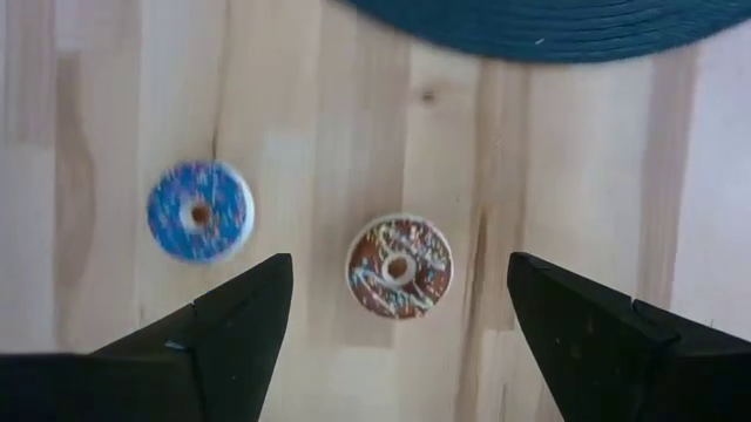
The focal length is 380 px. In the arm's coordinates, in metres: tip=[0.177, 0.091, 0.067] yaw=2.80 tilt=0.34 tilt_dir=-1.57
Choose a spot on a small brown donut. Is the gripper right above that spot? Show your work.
Small brown donut: pixel (399, 266)
Where the gripper would land: (414, 248)
Gap right in the picture ≈ -0.007 m
Gap up in the picture ≈ -0.010 m
Picture right, in the arm's axes = (cos(yaw), sin(yaw)) = (cos(2.80), sin(2.80)) = (-0.942, 0.335)
Picture up, in the arm's axes = (-sin(yaw), cos(yaw)) = (-0.335, -0.942)
Move = gap right · picture right + gap up · picture up = -0.007 · (-0.942, 0.335) + (-0.010) · (-0.335, -0.942) = (0.010, 0.007) m
New position = tip + move = (0.177, 0.091) + (0.010, 0.007) = (0.187, 0.098) m
Distance to move = √(0.010² + 0.007²) = 0.012 m
Lined up (within 0.02 m)? 0.012 < 0.02, so yes
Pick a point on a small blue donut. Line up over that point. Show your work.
Small blue donut: pixel (201, 211)
Where the gripper would land: (414, 248)
Gap right in the picture ≈ -0.096 m
Gap up in the picture ≈ 0.016 m
Picture right, in the arm's axes = (cos(yaw), sin(yaw)) = (cos(2.80), sin(2.80)) = (-0.942, 0.335)
Picture up, in the arm's axes = (-sin(yaw), cos(yaw)) = (-0.335, -0.942)
Move = gap right · picture right + gap up · picture up = -0.096 · (-0.942, 0.335) + 0.016 · (-0.335, -0.942) = (0.085, -0.047) m
New position = tip + move = (0.177, 0.091) + (0.085, -0.047) = (0.262, 0.044) m
Distance to move = √(0.085² + (-0.047)²) = 0.097 m
Lined up to begin with (within 0.02 m)? 0.097 ≥ 0.02, so no
